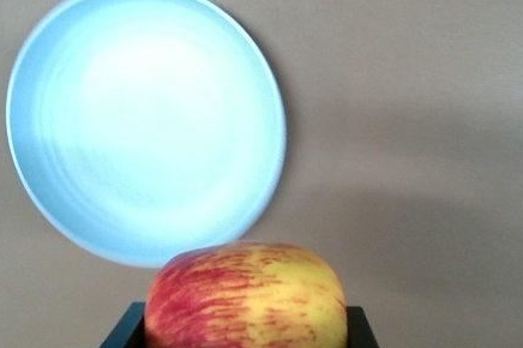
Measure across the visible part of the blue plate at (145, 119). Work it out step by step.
Real span ~ 19.5 cm
Opposite edges: (15, 166), (272, 74)
Span in pixels = sqrt((272 - 15)**2 + (166 - 74)**2) = 273 px
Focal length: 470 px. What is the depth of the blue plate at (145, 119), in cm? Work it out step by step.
Depth = focal length * real span / span in pixels = 470 * 19.5 / 273 = 33.6 cm
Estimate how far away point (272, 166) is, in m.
0.331
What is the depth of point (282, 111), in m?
0.323
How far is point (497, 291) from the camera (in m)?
0.357
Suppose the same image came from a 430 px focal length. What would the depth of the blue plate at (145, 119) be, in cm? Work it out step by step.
Depth = focal length * real span / span in pixels = 430 * 19.5 / 273 = 30.7 cm
